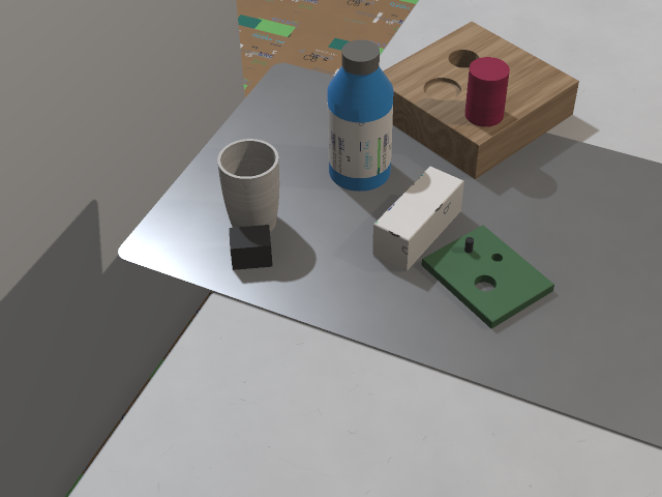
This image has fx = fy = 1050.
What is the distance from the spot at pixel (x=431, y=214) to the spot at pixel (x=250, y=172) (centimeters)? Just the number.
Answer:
15.4
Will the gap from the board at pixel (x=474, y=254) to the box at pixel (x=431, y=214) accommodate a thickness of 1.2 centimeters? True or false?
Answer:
false
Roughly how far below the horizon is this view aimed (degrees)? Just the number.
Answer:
45
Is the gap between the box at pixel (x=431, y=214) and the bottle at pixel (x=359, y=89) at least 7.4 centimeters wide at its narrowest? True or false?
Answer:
false
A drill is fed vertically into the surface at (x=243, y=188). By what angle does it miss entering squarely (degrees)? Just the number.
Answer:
89
